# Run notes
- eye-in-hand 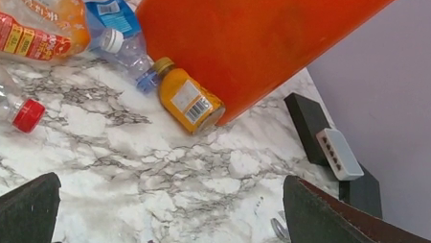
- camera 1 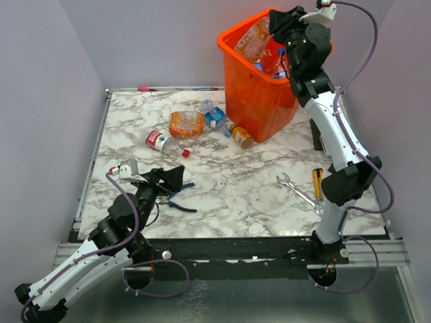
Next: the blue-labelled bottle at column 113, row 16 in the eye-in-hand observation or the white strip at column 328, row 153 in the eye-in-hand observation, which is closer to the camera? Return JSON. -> {"estimate": "blue-labelled bottle"}
